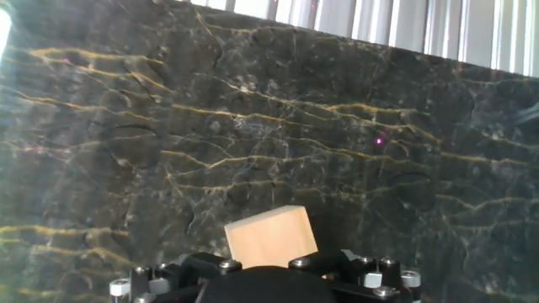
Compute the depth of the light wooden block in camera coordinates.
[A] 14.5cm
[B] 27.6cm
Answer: [B]
